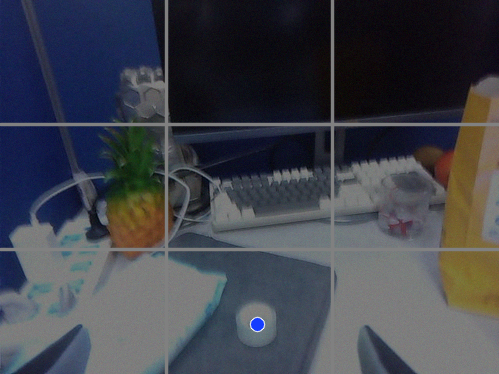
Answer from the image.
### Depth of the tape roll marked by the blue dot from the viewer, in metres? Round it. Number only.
0.40

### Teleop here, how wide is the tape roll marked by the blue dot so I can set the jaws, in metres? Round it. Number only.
0.04

